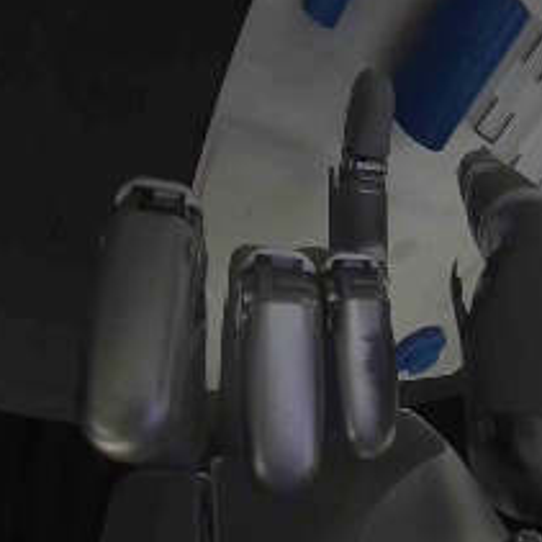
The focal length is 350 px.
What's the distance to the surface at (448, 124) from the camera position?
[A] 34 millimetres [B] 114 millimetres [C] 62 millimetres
[B]
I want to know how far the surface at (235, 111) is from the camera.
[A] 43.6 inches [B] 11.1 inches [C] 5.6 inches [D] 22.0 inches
[C]
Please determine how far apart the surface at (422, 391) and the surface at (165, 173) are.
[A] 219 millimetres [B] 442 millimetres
[B]
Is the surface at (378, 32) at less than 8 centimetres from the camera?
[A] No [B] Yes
[A]
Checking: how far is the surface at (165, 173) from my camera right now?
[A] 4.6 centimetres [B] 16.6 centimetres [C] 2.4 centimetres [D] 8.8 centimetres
[B]
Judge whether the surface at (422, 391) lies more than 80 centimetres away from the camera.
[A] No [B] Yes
[A]
